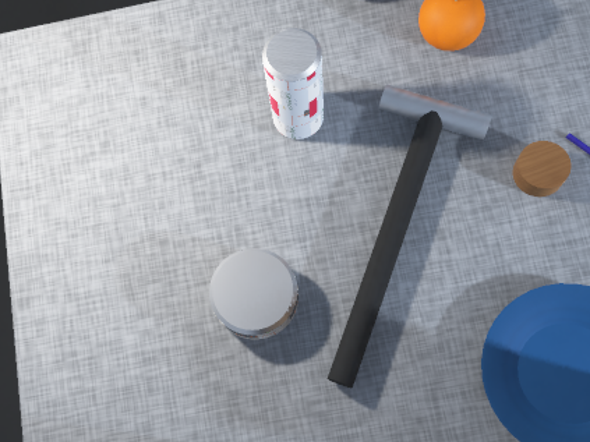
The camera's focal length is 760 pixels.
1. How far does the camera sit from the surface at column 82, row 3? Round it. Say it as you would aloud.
One hundred sixty-eight centimetres
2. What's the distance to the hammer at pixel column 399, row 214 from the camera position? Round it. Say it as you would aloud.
Seventy-five centimetres
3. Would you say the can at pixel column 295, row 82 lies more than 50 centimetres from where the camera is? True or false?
True
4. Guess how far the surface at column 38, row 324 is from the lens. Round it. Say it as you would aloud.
Seventy-six centimetres
